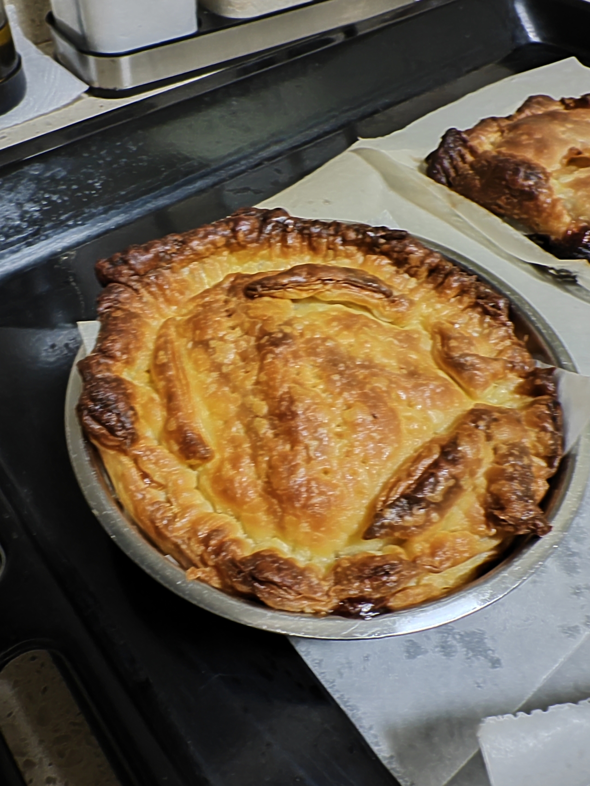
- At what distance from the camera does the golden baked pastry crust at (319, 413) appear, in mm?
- about 478 mm
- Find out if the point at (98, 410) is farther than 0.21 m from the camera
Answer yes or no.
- yes
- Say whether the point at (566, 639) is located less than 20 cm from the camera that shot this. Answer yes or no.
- no
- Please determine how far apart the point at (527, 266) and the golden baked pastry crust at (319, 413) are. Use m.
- about 0.25 m
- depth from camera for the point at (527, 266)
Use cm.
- about 66 cm
